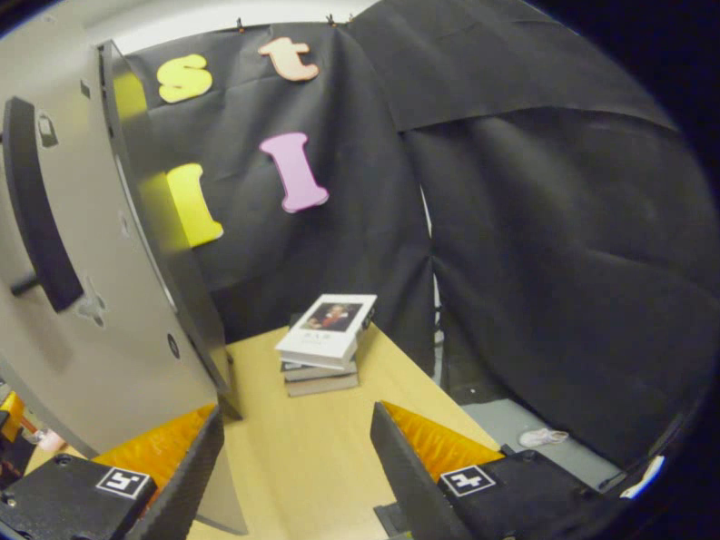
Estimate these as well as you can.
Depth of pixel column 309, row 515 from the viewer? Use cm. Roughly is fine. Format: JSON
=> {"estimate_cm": 28}
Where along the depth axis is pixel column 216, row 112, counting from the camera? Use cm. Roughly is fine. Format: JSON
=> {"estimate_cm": 80}
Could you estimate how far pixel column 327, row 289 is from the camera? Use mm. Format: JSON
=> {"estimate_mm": 1025}
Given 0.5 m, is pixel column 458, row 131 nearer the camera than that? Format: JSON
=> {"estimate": false}
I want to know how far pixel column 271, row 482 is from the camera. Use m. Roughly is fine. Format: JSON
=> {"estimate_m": 0.35}
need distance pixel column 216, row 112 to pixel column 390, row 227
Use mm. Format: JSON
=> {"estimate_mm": 788}
